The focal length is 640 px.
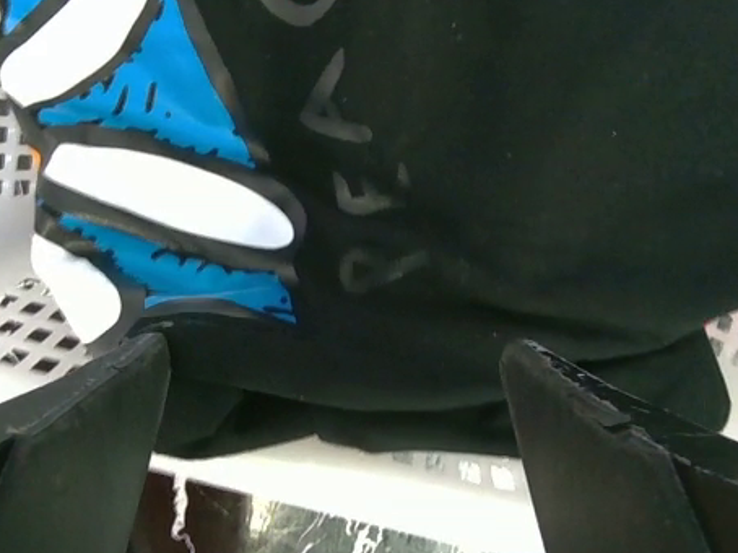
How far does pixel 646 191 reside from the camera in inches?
7.28

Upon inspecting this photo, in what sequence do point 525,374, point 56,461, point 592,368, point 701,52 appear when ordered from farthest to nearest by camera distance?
point 592,368, point 701,52, point 525,374, point 56,461

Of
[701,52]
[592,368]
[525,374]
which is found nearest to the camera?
[525,374]

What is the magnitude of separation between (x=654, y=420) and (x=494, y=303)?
0.093 metres

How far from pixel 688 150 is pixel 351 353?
0.371 ft

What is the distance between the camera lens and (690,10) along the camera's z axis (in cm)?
17.9

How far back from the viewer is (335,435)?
0.186m

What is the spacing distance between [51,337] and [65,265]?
32 mm

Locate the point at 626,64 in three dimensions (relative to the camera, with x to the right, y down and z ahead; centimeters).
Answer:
(7.3, -6.0, 18.1)

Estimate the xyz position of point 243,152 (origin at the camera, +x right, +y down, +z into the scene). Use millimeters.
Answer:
(-39, -39, 195)

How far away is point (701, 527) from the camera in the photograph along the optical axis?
7.1cm

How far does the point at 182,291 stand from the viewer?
194 mm

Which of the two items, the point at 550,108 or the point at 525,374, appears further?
the point at 550,108

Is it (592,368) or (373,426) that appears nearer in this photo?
(373,426)

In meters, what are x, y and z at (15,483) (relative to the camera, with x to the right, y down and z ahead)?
(-0.045, 0.027, 0.079)

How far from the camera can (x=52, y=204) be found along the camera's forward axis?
0.596 feet

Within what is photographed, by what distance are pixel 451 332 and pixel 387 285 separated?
0.077 feet

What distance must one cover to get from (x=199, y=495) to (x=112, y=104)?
19.1cm

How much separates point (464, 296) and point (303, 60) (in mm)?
84

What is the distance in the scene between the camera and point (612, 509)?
0.093m

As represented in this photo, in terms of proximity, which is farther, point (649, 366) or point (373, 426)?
point (649, 366)

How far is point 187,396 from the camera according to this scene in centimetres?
17.1

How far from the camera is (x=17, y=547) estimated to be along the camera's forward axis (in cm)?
7.9
